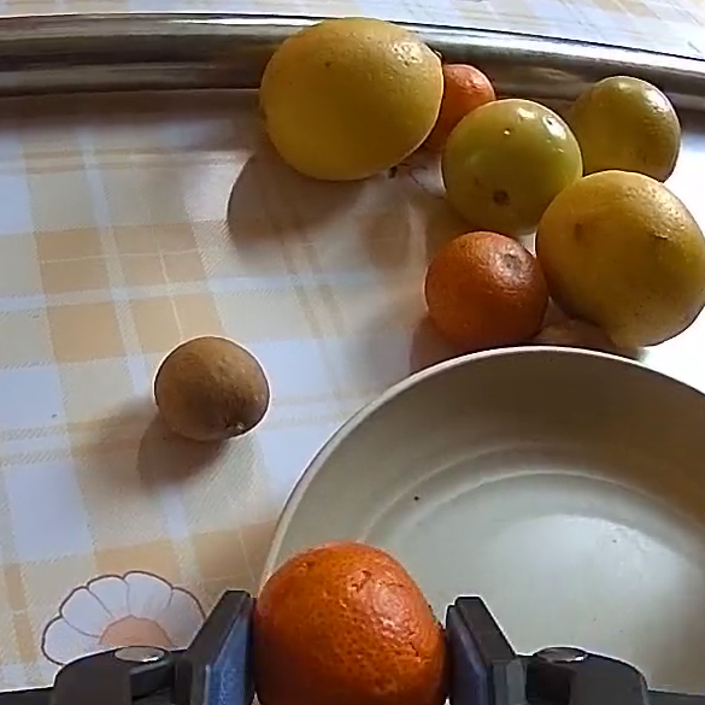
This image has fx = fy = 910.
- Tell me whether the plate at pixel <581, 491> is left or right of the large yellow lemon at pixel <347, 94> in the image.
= right
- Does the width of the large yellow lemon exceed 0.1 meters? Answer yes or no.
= no
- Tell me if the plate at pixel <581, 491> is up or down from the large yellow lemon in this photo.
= down
